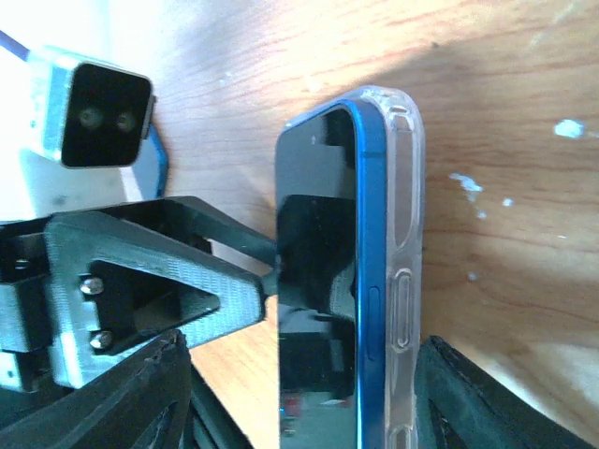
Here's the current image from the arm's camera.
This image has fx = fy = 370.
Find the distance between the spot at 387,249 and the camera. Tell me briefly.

About 96mm from the camera.

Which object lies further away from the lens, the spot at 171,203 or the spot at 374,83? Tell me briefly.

Looks like the spot at 171,203.

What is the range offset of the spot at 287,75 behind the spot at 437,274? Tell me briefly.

About 54mm.

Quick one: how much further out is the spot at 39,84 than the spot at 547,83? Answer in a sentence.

The spot at 39,84 is 52mm farther back.

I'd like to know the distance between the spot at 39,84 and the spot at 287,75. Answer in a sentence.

They're about 97mm apart.

